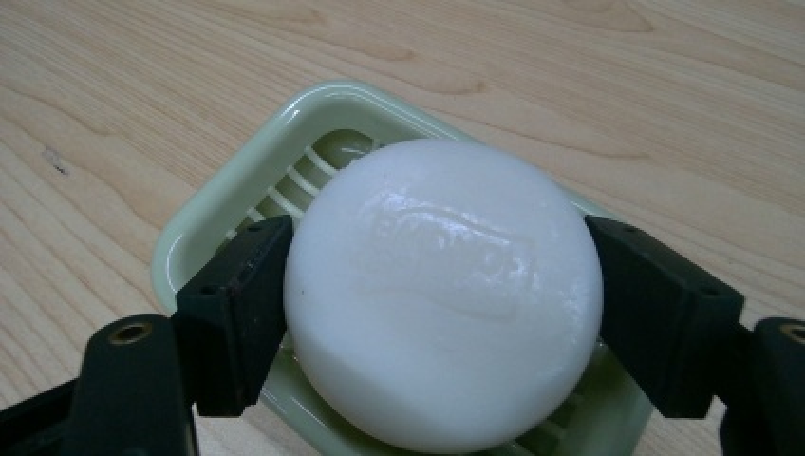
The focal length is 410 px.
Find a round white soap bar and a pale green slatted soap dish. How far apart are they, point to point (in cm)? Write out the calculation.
Round white soap bar: pixel (443, 270), depth: about 7.3 cm
Pale green slatted soap dish: pixel (342, 118), depth: about 12.9 cm
Offset across the image: about 4.9 cm
Depth offset = 12.9 - 7.3 = 5.6 cm
Straight-line distance = sqrt(offset across the image^2 + depth offset^2) = sqrt(4.9^2 + 5.6^2) = 7.4 cm
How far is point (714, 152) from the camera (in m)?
0.147
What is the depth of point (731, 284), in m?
0.128
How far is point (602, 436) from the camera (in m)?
0.085
